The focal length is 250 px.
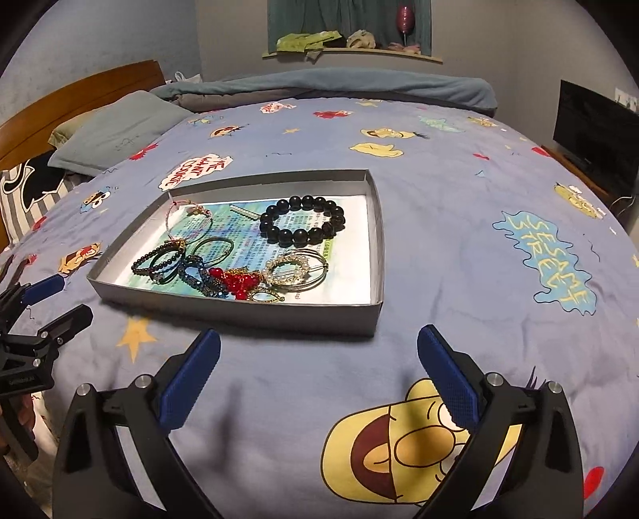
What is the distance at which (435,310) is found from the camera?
0.16 m

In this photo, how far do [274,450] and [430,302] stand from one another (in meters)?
0.15

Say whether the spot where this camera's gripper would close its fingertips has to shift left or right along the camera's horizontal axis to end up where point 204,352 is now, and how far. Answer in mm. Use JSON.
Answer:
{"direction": "left", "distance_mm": 46}

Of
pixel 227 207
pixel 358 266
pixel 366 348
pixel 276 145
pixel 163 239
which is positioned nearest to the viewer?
pixel 366 348

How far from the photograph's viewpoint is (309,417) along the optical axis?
0.411 feet

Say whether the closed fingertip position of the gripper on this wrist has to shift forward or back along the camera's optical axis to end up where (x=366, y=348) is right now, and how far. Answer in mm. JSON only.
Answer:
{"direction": "forward", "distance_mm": 19}

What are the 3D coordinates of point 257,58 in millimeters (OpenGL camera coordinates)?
(-536, 1884, -1647)

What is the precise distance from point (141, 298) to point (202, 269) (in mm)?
67

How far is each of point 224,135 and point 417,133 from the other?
530 mm

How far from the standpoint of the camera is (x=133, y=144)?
0.65m

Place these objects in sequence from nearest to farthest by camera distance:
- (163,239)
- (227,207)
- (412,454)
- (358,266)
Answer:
(412,454) < (358,266) < (163,239) < (227,207)

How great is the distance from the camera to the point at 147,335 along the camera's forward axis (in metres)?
0.17

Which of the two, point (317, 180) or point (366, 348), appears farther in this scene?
point (317, 180)

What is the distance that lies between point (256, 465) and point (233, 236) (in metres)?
0.22

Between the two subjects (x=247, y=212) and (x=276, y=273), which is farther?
(x=247, y=212)

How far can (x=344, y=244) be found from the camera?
22.3 centimetres

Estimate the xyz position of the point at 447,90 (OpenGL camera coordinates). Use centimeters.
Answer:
(60.6, 79.1, -80.5)

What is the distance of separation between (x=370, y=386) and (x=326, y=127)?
23.41 inches

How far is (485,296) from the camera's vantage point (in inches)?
6.49

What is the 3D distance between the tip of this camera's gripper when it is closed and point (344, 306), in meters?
0.02

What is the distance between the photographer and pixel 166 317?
0.18 m

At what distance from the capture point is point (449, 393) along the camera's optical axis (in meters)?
0.07

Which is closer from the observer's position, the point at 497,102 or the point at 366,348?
the point at 366,348

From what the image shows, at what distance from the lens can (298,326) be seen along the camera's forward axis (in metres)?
0.15

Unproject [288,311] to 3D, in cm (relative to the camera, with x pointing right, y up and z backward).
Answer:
(-1.6, -2.9, -14.2)

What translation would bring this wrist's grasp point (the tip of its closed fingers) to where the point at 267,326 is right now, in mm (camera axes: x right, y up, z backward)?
(-34, -7, -31)

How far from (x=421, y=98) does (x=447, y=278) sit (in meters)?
1.08
